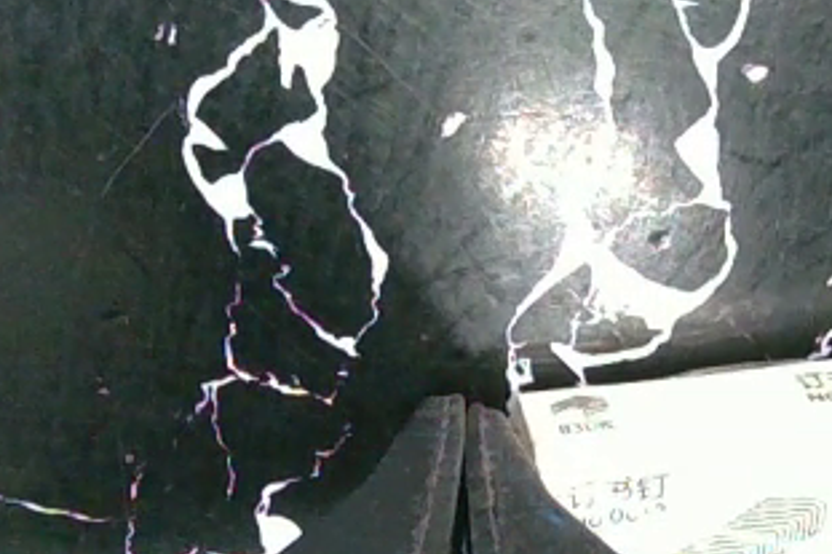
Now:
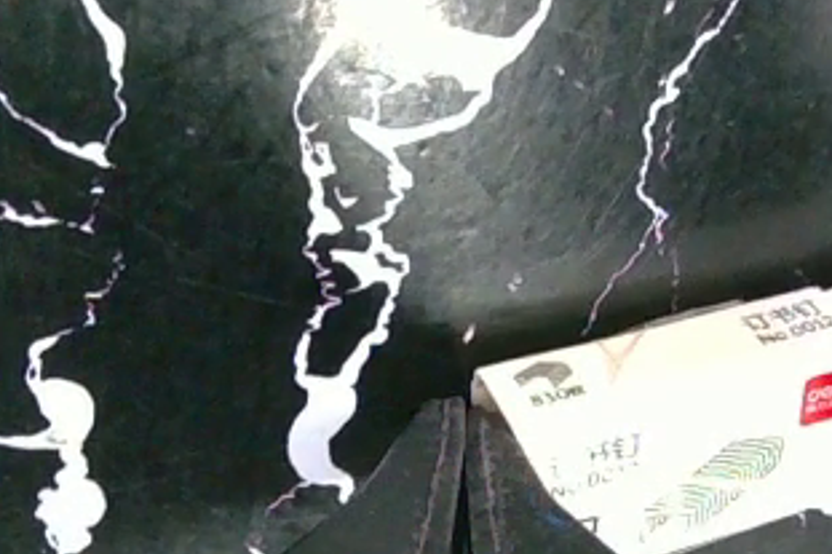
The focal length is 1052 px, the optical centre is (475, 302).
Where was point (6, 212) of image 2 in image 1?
[270, 381]
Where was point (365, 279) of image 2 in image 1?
hidden
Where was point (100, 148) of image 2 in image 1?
[352, 341]
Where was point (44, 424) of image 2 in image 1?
[260, 551]
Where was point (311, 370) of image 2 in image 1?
hidden
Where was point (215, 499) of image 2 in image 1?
out of view
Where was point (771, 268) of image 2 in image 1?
out of view
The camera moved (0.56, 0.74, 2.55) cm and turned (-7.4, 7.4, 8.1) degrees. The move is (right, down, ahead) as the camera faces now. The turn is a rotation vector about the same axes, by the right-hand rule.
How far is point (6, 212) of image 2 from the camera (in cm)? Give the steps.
In image 1: (270, 381)
Lens distortion: small
Without the rotation = (270, 381) rotated by (7.4, -7.4, -8.1) degrees = (130, 284)
Shift in x = 130 - 6 = 124 px
Pixels from centre = 130 - 475 = -345 px
Depth = (focal length * move right - pixels from centre * move ahead) / shift = (1052 * 0.56 - (-345) * 2.55) / 124 = (589.12 - (-879.75)) / 124 = 1468.87 / 124 = 11.8 cm
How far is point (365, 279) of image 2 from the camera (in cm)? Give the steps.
In image 1: hidden, so can't triangulate
Depth by eye: about 13.3 cm
